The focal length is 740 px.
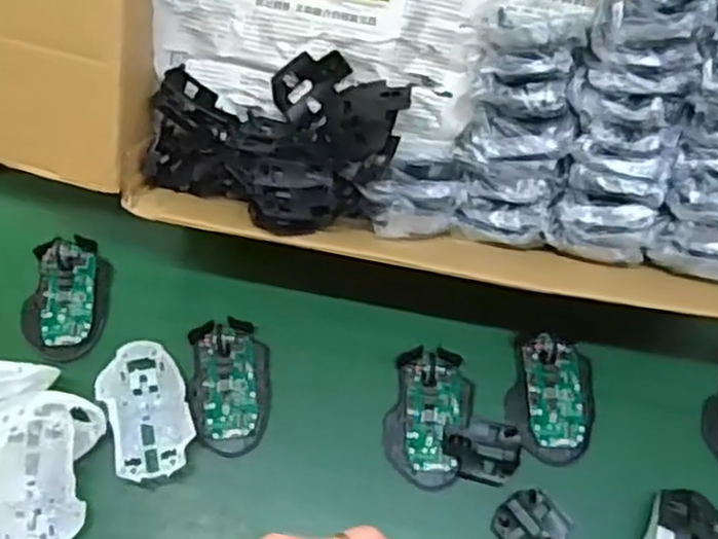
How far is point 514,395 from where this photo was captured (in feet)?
2.105

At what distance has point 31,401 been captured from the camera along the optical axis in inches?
22.81

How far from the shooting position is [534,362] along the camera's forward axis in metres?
0.644

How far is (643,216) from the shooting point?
0.556 m

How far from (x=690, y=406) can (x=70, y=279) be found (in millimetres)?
559

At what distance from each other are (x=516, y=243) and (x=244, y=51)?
0.860ft

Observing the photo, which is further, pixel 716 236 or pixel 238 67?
pixel 238 67

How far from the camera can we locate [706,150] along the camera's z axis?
0.545m

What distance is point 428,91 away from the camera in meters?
0.597

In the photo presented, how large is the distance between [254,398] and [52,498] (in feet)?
0.576

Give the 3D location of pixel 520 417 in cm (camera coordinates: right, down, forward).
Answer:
(13.7, 12.5, 63.3)

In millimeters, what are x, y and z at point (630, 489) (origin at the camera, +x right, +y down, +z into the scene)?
(227, 183, 624)

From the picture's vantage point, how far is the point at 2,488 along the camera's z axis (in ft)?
1.833

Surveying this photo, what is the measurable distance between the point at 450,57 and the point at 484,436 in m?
0.311

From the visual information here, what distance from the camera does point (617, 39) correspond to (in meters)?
0.525

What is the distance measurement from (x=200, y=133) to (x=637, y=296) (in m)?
0.378

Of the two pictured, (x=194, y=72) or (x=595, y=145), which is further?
(x=194, y=72)

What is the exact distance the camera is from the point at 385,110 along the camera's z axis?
0.560 meters

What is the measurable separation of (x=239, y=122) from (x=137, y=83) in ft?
0.287

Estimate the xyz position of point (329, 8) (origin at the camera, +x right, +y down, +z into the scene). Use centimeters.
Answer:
(-2.3, -20.3, 57.7)
